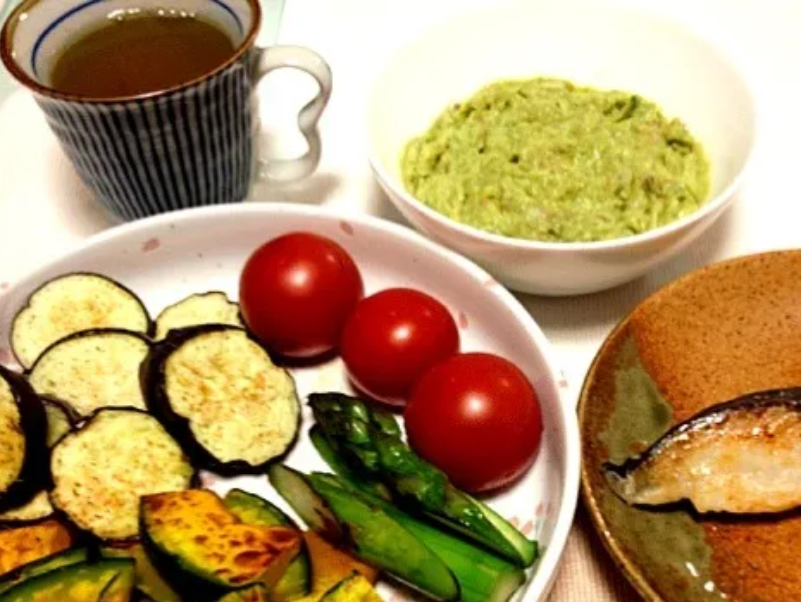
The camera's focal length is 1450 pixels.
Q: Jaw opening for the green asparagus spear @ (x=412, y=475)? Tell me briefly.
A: Best guess: 1.3 centimeters.
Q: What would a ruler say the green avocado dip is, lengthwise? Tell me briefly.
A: Maybe 10.4 centimeters.
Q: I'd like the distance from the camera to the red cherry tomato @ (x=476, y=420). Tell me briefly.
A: About 43.1 centimeters.
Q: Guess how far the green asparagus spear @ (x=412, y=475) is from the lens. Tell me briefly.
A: Approximately 43.2 centimeters.
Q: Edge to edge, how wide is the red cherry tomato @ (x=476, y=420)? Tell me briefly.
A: Roughly 3.8 centimeters.
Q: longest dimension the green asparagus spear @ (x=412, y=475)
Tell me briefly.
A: It measures roughly 8.3 centimeters.
